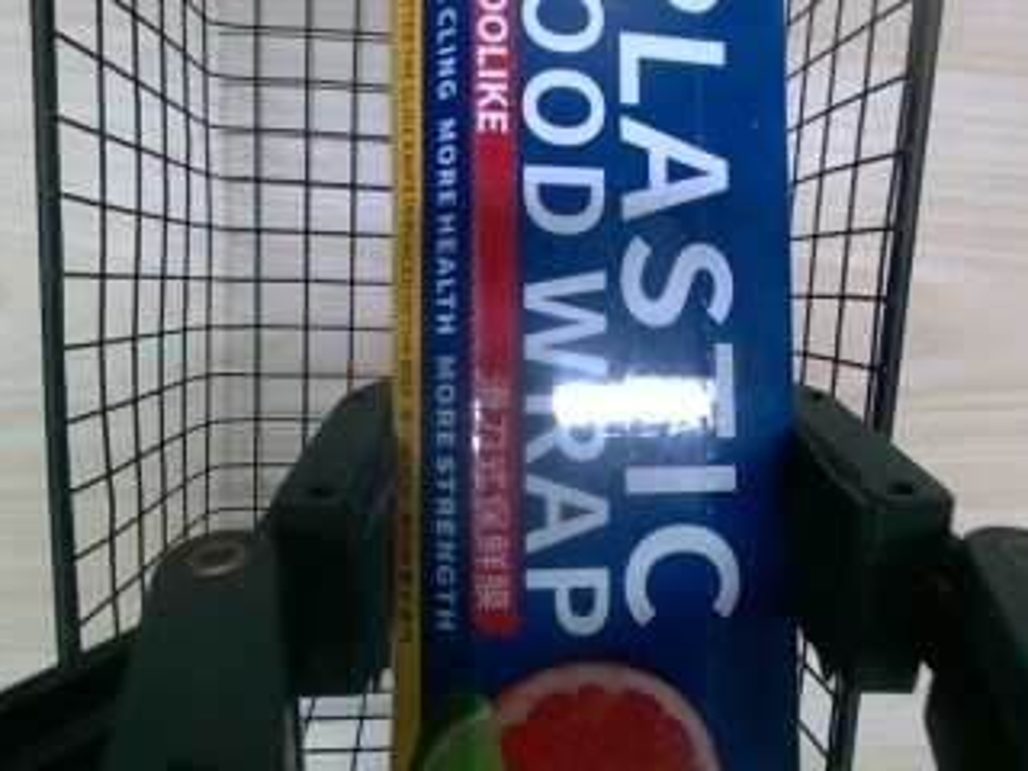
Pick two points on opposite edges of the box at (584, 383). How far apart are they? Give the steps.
Physical size ≈ 4.1 cm
Edge pixels: (398, 384), (789, 382)
Size in the image = √((789 − 398)² + (384 − 382)²) = 391 px
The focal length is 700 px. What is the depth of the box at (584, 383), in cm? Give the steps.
Depth = focal length × physical size ÷ size in the image = 700 × 4.1 ÷ 391 = 7.3 cm
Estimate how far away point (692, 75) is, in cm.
7.2
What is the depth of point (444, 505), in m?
0.07
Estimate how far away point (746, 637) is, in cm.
7.1
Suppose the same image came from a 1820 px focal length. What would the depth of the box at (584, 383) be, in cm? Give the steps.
Depth = focal length × physical size ÷ size in the image = 1820 × 4.1 ÷ 391 = 19.1 cm
